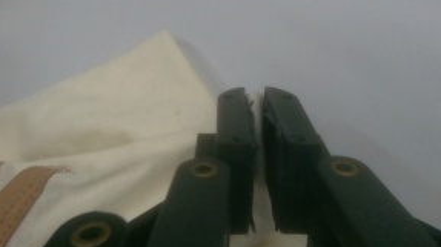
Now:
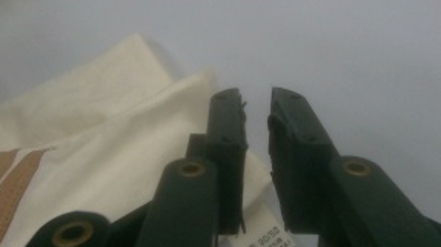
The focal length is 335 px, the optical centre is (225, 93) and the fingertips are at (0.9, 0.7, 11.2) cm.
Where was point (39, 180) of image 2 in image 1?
[43, 209]
